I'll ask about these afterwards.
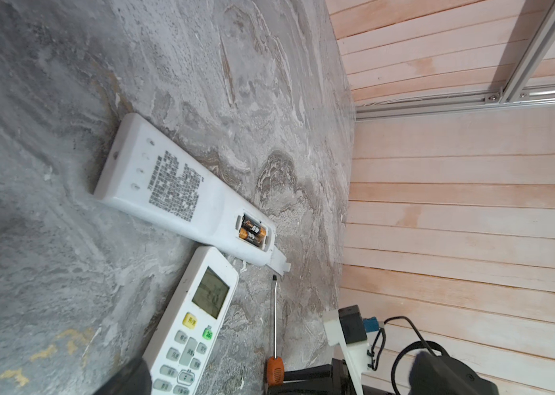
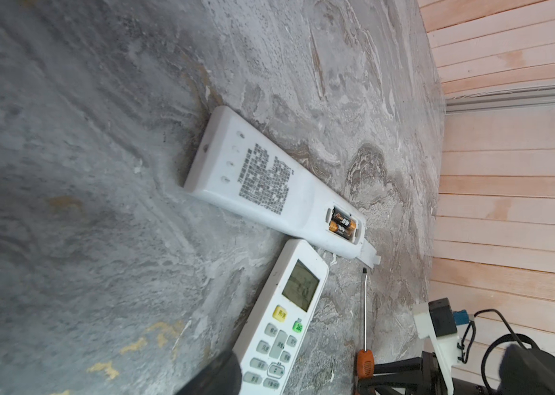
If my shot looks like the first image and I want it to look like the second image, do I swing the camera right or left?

Left

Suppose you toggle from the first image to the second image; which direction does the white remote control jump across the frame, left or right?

Right

